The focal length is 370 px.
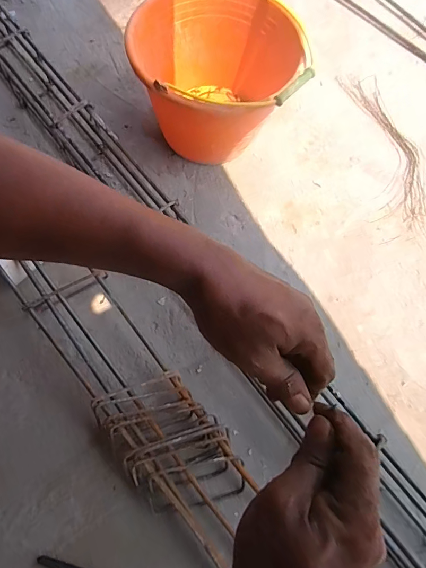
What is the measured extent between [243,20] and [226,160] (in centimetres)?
27.1

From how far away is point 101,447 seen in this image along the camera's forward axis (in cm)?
62.8

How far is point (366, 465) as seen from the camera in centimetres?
23.0

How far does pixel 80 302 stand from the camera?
70.4cm

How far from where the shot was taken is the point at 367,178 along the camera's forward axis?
2.747 ft

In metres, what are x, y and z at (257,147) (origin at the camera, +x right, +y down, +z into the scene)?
(0.097, -0.310, 0.833)

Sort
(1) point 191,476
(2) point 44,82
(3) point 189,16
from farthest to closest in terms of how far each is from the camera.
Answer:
(2) point 44,82 > (3) point 189,16 > (1) point 191,476

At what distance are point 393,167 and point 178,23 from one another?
0.553 m

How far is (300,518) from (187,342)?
0.490 metres

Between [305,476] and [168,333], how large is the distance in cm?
48.6

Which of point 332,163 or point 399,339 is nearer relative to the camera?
point 399,339

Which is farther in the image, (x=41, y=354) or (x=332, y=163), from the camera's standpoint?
(x=332, y=163)

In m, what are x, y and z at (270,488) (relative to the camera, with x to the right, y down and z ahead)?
(0.034, 0.126, 0.239)

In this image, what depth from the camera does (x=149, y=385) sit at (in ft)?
2.011

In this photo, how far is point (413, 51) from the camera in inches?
38.47

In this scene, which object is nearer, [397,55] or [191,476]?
[191,476]

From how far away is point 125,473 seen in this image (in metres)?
0.614

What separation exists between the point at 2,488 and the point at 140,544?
0.244 m

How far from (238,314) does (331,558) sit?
135 millimetres

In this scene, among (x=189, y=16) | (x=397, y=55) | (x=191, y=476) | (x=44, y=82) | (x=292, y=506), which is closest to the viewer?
(x=292, y=506)

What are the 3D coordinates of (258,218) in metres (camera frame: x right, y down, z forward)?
(0.092, -0.141, 0.787)

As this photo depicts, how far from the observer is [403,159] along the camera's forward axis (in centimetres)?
85.5

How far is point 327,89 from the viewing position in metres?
0.908
